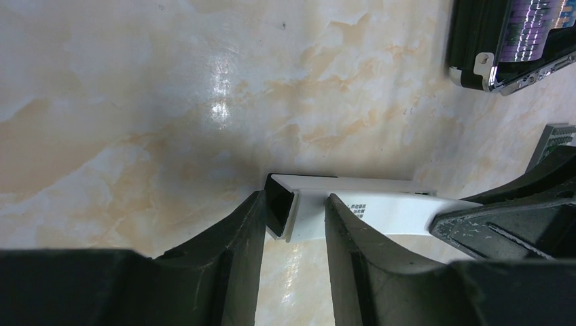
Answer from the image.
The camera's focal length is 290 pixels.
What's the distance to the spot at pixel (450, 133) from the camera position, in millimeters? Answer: roughly 259 millimeters
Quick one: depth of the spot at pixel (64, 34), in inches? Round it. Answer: roughly 4 inches
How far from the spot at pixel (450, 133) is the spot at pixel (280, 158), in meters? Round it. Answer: roughly 0.18 meters
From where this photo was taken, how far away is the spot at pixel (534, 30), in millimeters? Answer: roughly 180 millimeters
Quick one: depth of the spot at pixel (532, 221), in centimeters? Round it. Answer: roughly 18 centimeters
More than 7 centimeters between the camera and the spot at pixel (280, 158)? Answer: yep
